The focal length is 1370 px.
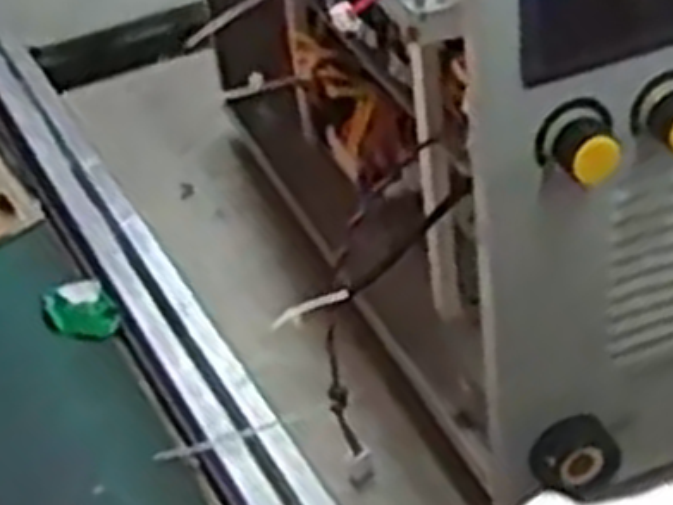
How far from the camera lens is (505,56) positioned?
50.1 centimetres

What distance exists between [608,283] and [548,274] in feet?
0.114

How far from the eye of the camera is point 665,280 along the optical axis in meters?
0.591

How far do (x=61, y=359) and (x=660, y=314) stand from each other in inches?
14.16

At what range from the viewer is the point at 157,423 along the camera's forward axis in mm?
744

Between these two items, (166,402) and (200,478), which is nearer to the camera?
(200,478)

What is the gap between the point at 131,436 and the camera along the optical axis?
727mm

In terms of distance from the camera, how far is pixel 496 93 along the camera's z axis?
0.509 m

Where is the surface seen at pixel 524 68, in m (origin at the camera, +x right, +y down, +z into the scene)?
(0.069, -0.067, 0.503)

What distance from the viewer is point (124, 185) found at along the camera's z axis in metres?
0.971

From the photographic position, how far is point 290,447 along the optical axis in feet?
2.358

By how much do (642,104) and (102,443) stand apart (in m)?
0.348

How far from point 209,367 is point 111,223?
0.171 m

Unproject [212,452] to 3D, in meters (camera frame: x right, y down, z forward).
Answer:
(-0.064, 0.103, 0.703)

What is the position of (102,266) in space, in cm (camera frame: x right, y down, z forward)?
(-14.5, 0.9, 86.0)

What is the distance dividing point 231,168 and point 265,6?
14.2 centimetres

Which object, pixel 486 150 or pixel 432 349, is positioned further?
pixel 432 349

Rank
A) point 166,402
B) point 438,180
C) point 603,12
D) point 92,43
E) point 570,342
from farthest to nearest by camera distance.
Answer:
1. point 92,43
2. point 166,402
3. point 438,180
4. point 570,342
5. point 603,12

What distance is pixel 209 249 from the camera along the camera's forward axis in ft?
2.976

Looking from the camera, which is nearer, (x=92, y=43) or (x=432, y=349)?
(x=432, y=349)

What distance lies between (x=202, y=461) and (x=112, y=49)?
577mm

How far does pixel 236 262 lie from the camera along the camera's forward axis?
35.02 inches

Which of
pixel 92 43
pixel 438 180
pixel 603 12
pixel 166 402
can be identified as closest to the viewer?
pixel 603 12
